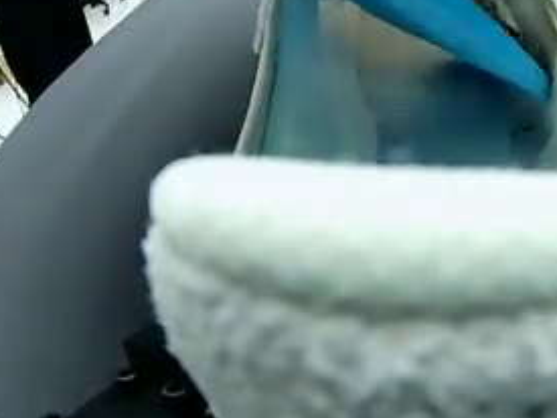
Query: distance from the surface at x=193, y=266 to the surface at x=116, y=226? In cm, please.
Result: 17.5
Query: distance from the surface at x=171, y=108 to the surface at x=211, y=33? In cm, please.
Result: 11.3
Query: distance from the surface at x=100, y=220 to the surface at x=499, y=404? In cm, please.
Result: 21.2
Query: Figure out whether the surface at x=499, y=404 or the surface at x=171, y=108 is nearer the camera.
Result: surface at x=499, y=404
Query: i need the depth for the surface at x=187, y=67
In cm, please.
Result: 30.8
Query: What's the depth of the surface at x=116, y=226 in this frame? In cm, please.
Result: 20.6
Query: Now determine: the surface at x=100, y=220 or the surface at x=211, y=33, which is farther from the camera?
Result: surface at x=211, y=33
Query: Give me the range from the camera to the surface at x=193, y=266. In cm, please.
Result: 4.8
